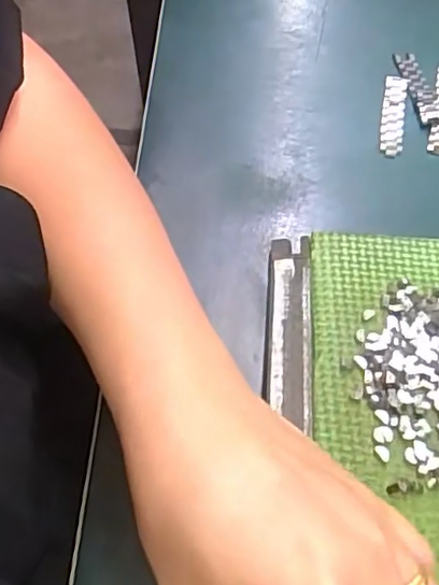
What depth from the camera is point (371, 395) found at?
294mm

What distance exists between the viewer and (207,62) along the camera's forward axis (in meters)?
0.417

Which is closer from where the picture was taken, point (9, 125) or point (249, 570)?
point (249, 570)

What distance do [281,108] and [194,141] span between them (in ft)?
0.195

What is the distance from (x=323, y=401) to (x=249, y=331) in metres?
0.050

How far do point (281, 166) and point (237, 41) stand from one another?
0.377 ft

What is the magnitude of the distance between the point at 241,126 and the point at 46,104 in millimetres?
142

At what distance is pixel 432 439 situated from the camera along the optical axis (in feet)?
0.936

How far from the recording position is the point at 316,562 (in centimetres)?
18.8

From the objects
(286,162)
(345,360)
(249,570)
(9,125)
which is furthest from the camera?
(286,162)

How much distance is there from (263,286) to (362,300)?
4.9 centimetres

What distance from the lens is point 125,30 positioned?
1.886 feet

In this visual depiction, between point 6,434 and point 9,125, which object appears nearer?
point 6,434

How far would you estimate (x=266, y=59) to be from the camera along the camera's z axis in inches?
16.32

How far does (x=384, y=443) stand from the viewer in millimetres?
285

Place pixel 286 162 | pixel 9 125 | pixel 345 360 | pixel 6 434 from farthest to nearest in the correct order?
1. pixel 286 162
2. pixel 345 360
3. pixel 9 125
4. pixel 6 434

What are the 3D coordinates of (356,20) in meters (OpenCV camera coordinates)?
(0.094, -0.188, 0.431)

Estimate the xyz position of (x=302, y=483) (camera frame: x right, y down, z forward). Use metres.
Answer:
(0.025, 0.058, 0.208)

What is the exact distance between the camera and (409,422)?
288 mm

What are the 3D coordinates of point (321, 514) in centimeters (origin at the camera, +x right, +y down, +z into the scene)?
(2.9, 6.4, 20.0)

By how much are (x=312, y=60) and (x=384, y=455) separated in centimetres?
26.0

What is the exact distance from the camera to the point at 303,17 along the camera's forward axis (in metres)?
0.438
